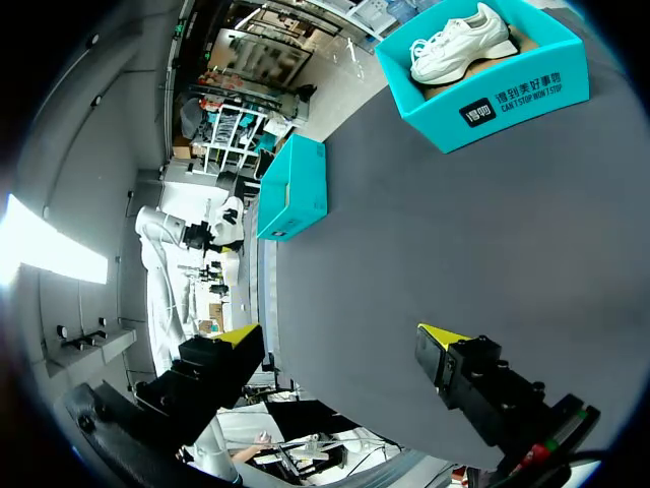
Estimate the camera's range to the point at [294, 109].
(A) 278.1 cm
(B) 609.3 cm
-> A
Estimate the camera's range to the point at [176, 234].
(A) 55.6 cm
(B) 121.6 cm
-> A
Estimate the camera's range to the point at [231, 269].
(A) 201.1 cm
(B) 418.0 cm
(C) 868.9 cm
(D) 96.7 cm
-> A
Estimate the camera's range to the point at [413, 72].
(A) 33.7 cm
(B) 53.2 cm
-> A
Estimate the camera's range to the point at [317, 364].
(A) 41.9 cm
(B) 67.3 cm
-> B
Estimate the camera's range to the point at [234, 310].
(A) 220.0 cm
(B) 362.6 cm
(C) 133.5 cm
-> A
